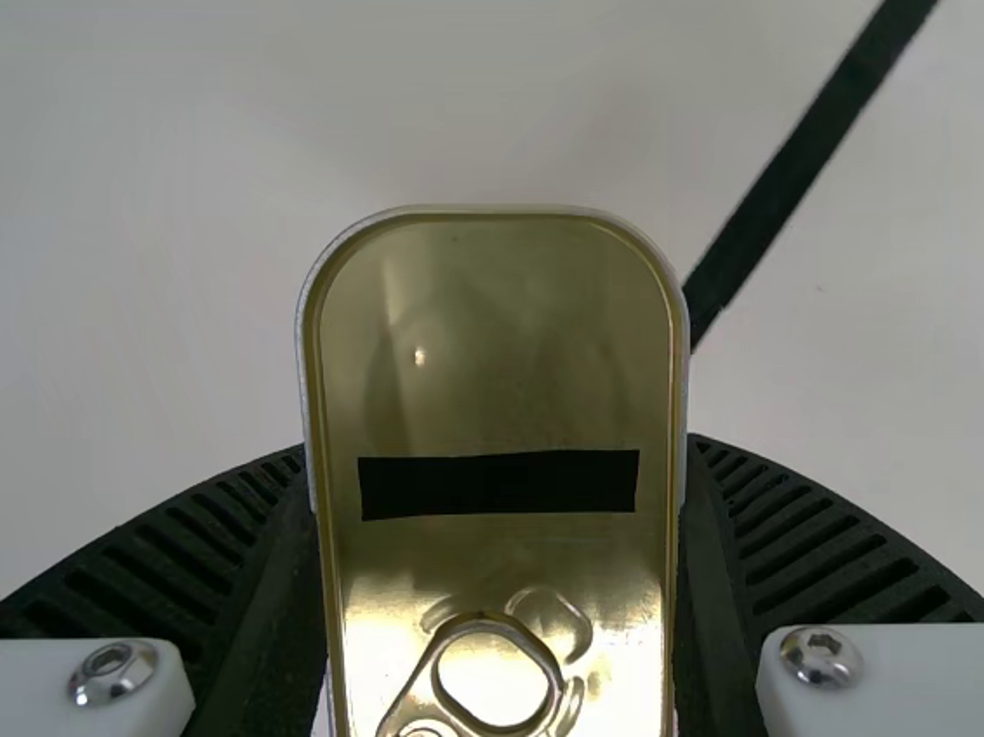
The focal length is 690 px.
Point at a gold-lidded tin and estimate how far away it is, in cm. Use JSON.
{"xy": [492, 357], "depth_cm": 9.7}
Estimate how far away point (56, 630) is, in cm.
7.2
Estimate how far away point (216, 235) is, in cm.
24.0
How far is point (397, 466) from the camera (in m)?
0.099
